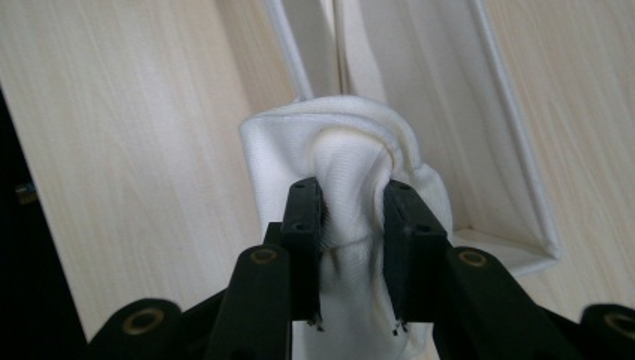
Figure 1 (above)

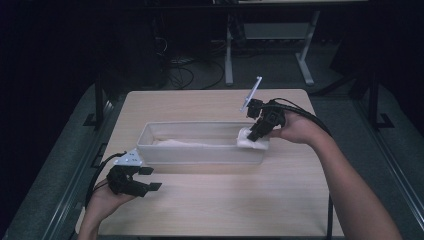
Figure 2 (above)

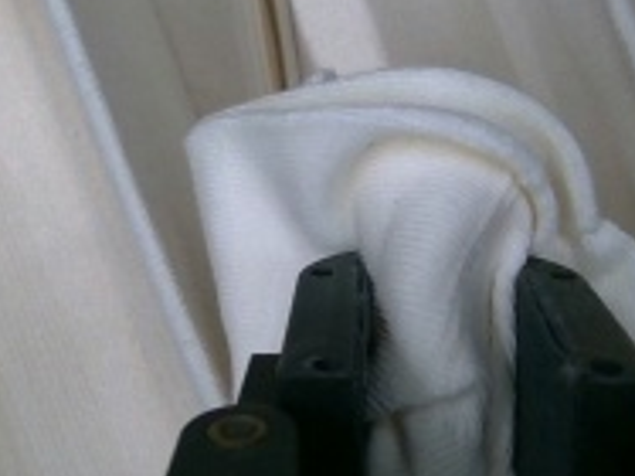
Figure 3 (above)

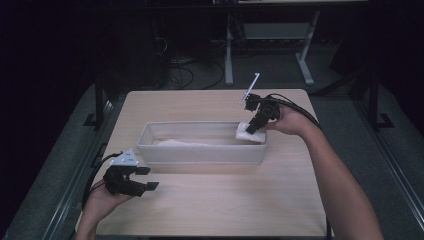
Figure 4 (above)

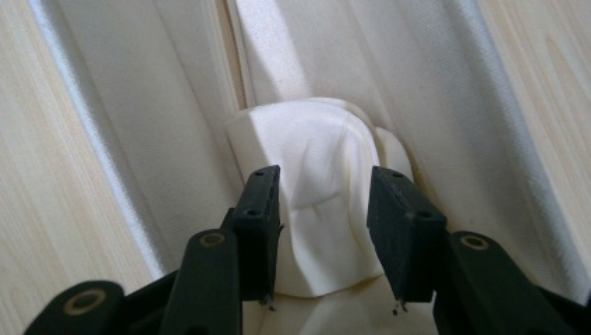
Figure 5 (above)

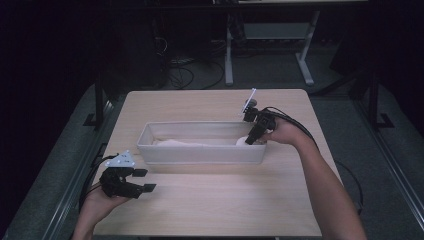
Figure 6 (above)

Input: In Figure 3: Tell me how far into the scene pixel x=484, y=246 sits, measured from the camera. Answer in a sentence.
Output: Its depth is about 9.9cm.
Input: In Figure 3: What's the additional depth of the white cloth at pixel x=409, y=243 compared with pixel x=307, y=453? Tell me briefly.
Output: Close to 2.2cm.
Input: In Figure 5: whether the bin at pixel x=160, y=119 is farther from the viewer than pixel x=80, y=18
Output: yes
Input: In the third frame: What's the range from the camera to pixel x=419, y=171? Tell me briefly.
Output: Close to 10.1cm.
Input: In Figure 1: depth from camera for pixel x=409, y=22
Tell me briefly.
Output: Roughly 26.0cm.
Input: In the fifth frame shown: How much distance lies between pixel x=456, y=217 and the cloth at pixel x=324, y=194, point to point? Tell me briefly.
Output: Estimated: 5.5cm.
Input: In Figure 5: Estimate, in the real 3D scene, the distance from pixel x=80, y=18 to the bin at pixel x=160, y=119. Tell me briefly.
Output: 3.8cm or so.
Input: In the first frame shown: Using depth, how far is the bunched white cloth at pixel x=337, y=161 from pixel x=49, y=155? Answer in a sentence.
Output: It comes to 28.1cm.
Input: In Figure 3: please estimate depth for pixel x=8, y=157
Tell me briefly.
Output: Looks like 24.8cm.
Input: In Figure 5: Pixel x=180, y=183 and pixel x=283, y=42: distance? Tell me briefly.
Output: Roughly 10.4cm.
